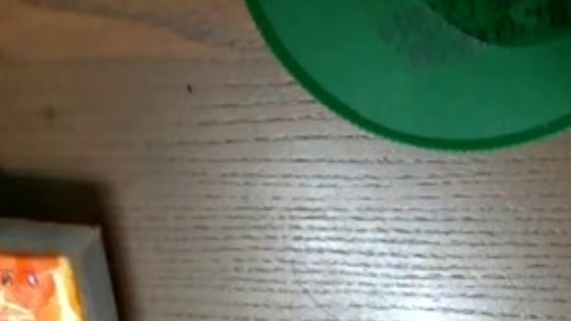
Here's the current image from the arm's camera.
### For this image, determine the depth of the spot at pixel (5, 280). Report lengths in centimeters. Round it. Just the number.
21

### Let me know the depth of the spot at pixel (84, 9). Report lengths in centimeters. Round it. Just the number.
20

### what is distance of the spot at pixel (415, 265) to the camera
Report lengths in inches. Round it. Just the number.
8

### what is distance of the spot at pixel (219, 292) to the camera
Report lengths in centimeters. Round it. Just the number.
22

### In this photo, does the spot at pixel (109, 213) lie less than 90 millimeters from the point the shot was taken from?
no

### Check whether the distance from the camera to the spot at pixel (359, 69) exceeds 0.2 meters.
no

